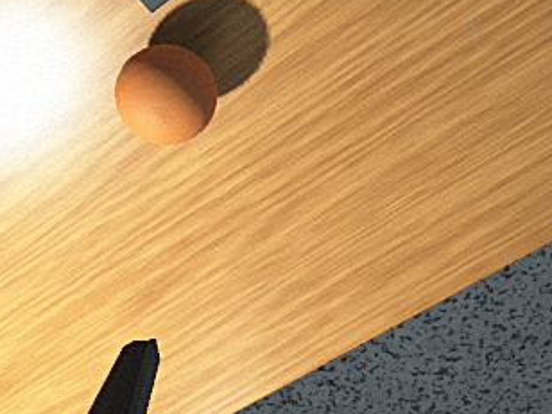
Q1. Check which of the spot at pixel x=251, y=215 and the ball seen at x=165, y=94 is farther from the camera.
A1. the spot at pixel x=251, y=215

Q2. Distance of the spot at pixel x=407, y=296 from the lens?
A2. 0.39m

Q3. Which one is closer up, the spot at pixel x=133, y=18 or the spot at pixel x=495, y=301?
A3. the spot at pixel x=133, y=18

